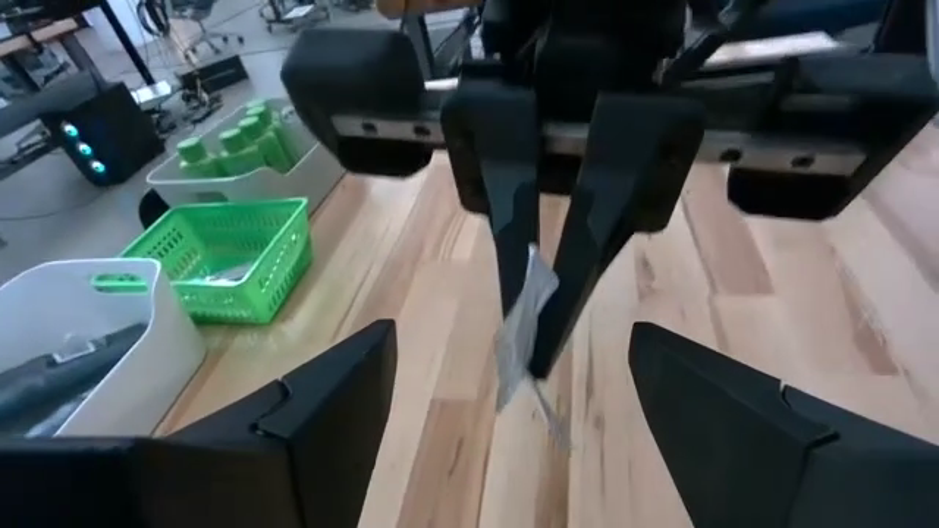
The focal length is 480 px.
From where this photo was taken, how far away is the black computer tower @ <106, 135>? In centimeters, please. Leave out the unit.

301.2

